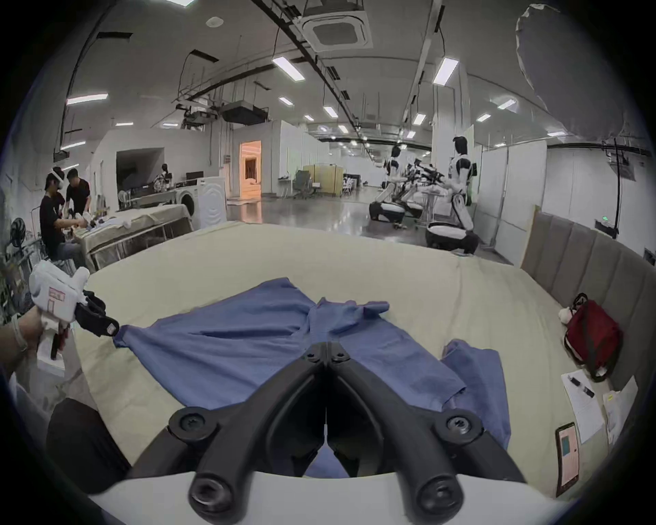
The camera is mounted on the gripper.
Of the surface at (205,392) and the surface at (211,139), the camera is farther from the surface at (211,139).
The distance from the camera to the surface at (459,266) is 74 cm.
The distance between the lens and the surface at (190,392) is 21 cm.
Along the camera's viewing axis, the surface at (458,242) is 202 cm out.
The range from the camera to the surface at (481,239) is 285 cm.
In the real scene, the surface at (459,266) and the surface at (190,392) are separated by 98 cm, point to point.
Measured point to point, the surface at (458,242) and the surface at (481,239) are 152 cm apart.
